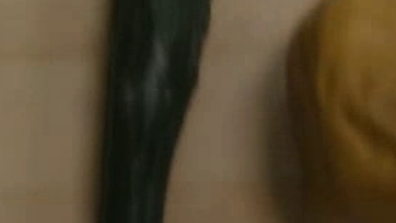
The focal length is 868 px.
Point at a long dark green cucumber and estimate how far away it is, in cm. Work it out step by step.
Location: (151, 77)
Edge pixels: (102, 101), (187, 105)
Size in the image = √((187 − 102)² + (105 − 101)²) = 85 px
Actual size ≈ 3.1 cm
Distance = focal length × actual size ÷ size in the image = 868 × 3.1 ÷ 85 = 31.7 cm
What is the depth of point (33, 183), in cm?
32.6
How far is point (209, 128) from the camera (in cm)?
33.0
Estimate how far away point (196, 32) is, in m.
0.309
